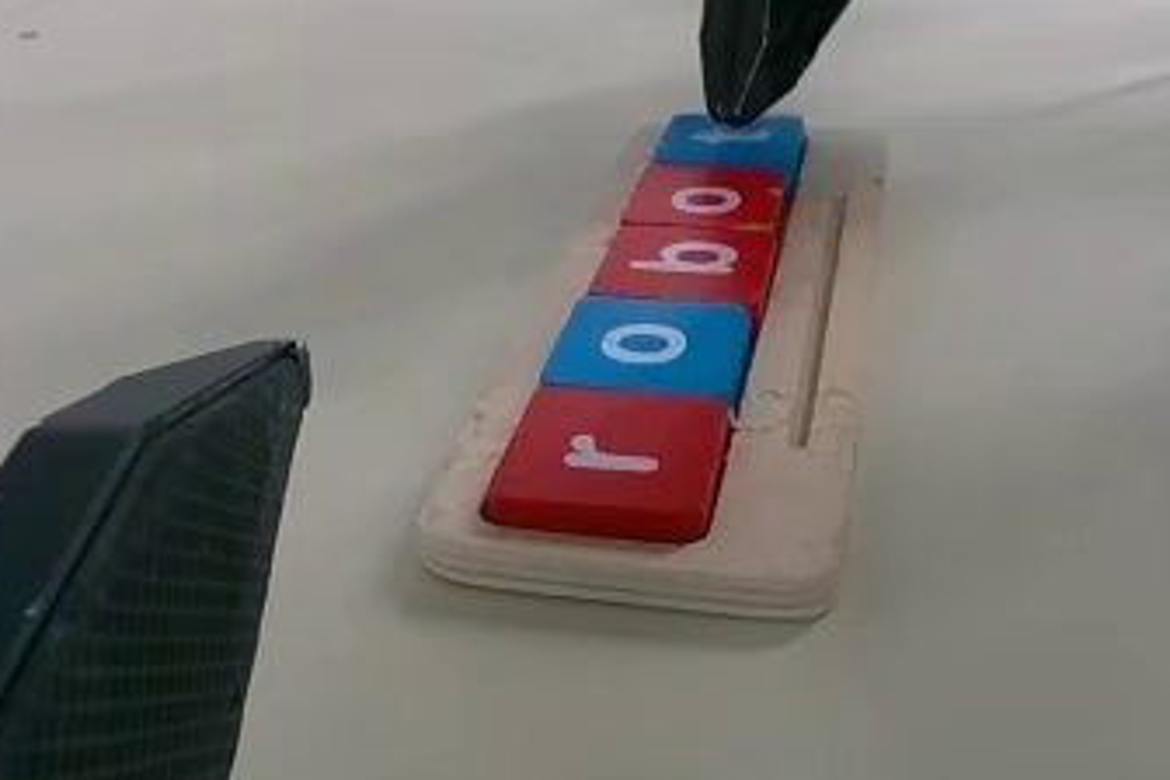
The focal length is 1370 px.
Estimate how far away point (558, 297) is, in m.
0.26
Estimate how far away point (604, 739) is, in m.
0.18
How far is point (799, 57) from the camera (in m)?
0.33
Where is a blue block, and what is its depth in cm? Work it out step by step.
Position in the image: (645, 346)
Opposite edges: (563, 337), (746, 355)
Size in pixels = sqrt((746 - 563)^2 + (355 - 337)^2) = 184 px
Physical size ≈ 3.1 cm
Depth = focal length * physical size / size in pixels = 1370 * 3.1 / 184 = 23.1 cm
